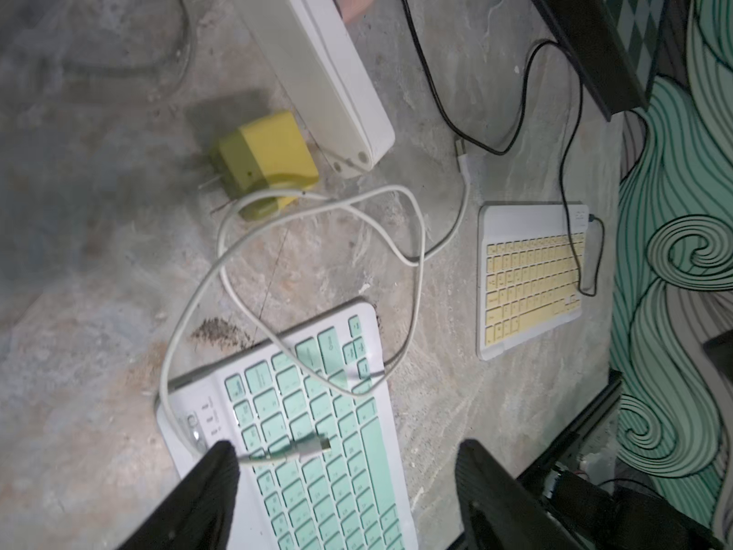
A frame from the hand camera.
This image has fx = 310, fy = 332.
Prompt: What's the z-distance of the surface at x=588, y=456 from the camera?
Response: 54.3 cm

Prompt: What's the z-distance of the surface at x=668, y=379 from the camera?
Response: 59.5 cm

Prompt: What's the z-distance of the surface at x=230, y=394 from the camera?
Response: 17.7 cm

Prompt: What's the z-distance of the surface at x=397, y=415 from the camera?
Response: 26.6 cm

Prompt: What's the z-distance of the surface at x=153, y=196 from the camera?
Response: 14.7 cm

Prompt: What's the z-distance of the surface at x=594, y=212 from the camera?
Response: 48.0 cm

